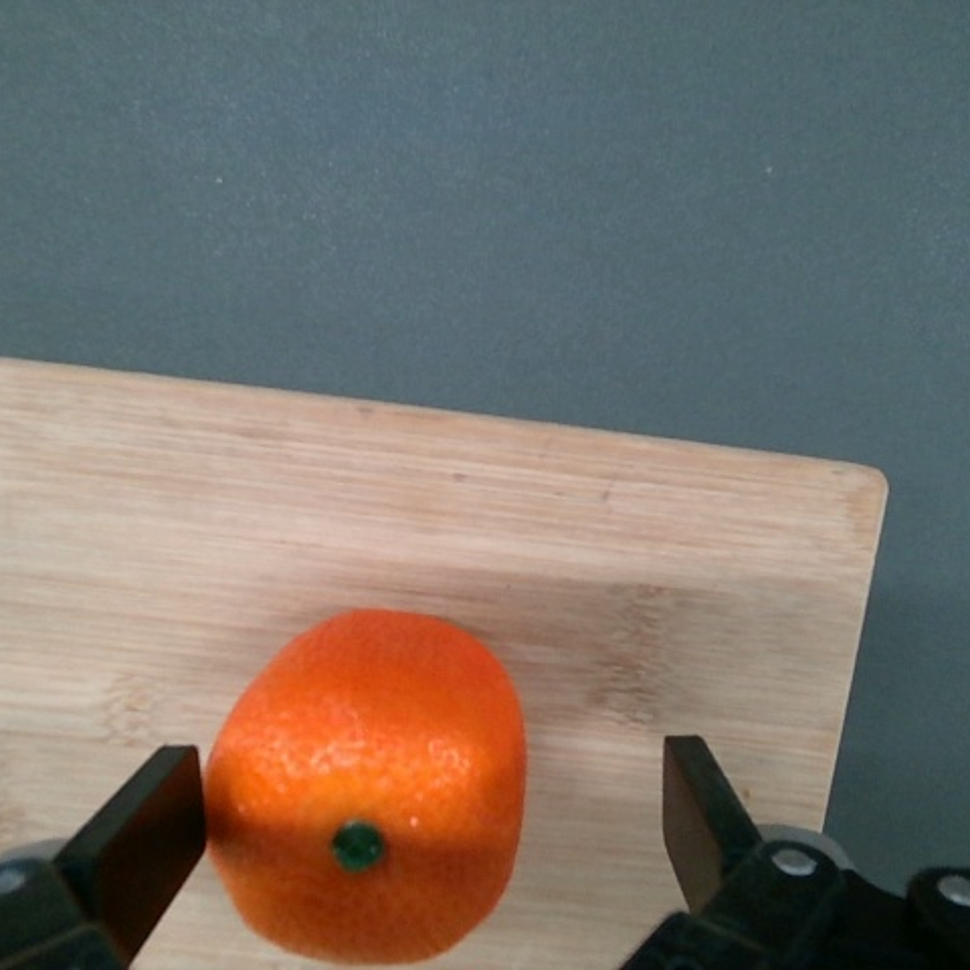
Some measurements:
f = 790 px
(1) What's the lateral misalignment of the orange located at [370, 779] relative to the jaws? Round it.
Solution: left by 0.01 metres
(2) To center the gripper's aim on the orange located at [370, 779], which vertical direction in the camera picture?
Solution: up
